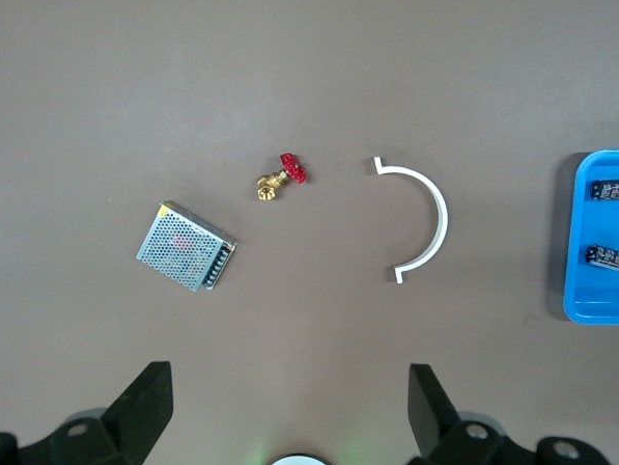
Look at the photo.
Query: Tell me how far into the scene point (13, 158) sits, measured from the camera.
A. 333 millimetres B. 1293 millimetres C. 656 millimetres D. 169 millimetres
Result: C.
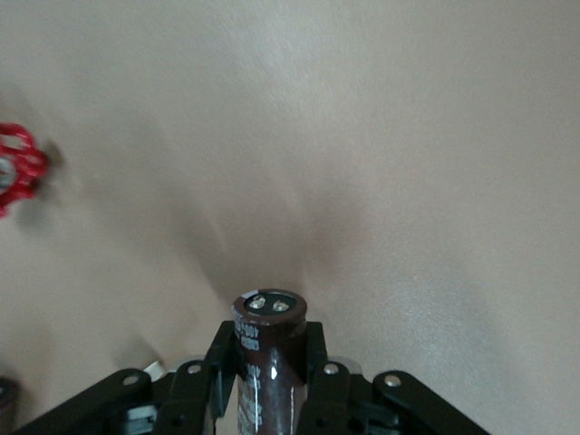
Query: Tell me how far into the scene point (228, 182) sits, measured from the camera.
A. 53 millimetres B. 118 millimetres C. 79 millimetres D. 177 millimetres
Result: D.
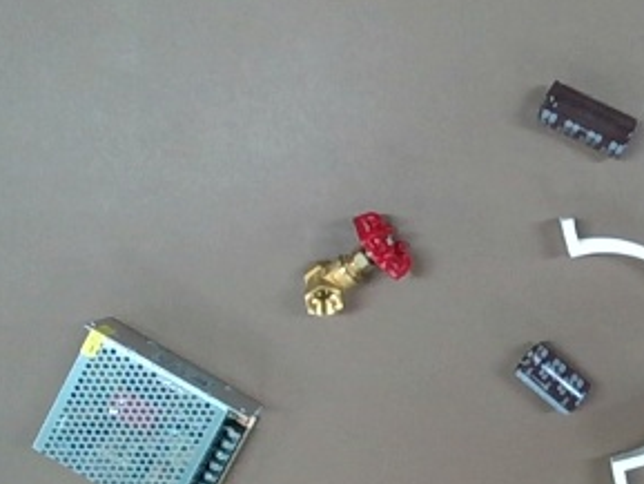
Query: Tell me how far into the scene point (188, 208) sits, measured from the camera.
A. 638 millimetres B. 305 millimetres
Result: A.
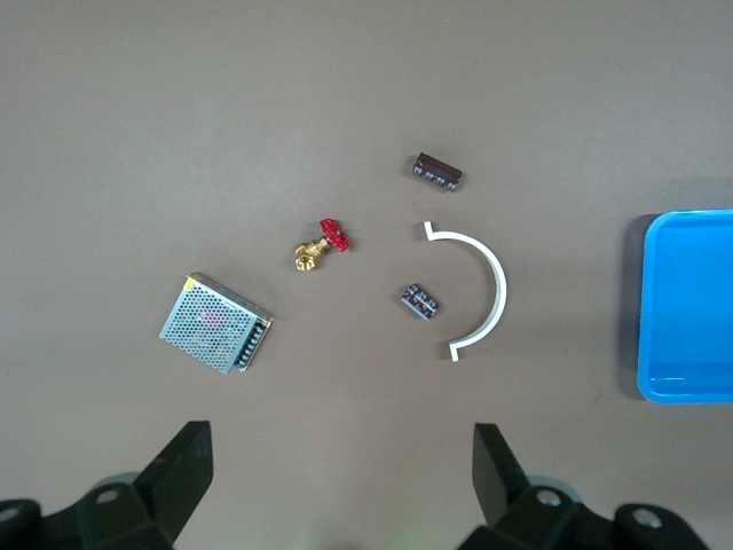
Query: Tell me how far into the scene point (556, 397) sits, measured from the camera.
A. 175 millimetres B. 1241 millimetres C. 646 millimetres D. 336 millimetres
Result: C.
